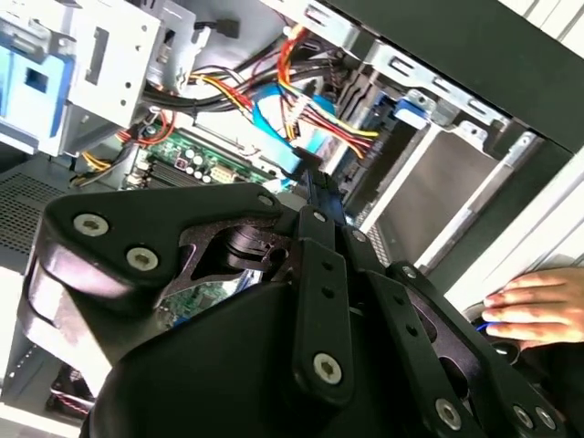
the point at 85,403 depth value: 0.325 m
farther target (the point at 516,420, the point at 79,19): the point at 79,19
estimated 3D distance, the point at 466,204 to the point at 85,403: 0.359 m
sensor-to-point at 466,204 distance: 0.210 m
the point at 293,359 depth (from camera): 0.064 m
more distant: the point at 151,298 or the point at 488,167: the point at 488,167
the point at 151,298 ↔ the point at 79,19 distance: 0.172 m
